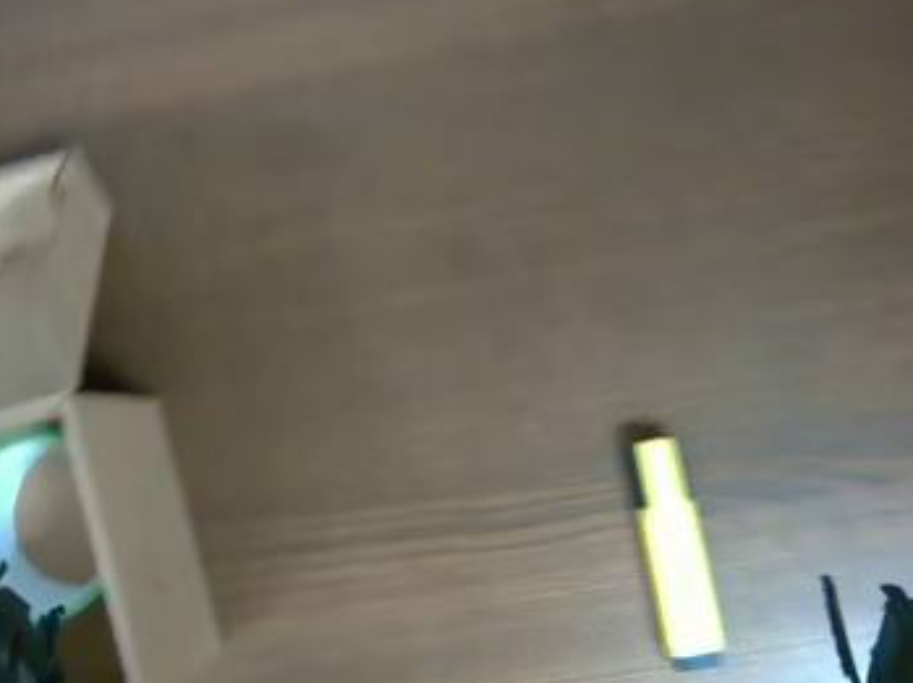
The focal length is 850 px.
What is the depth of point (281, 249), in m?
0.46
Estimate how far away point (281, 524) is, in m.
0.44
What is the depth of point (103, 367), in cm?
45.5
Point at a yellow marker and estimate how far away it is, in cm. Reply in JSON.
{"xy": [671, 537], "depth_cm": 42.3}
